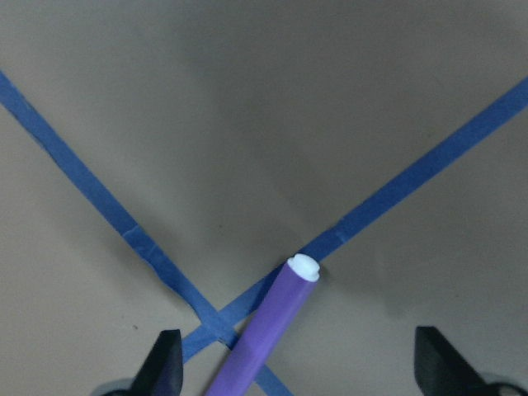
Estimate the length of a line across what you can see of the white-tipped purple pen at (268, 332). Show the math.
True size: about 1.4 cm
Opposite edges: (251, 322), (278, 339)
Size in pixels = sqrt((278 - 251)^2 + (339 - 322)^2) = 32 px
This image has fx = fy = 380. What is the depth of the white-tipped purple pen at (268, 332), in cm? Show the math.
Depth = focal length * true size / size in pixels = 380 * 1.4 / 32 = 16.6 cm
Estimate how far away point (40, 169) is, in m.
0.167
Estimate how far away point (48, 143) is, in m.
0.165
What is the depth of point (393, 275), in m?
0.171
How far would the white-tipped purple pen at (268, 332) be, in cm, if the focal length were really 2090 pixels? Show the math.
Depth = focal length * true size / size in pixels = 2090 * 1.4 / 32 = 91.4 cm
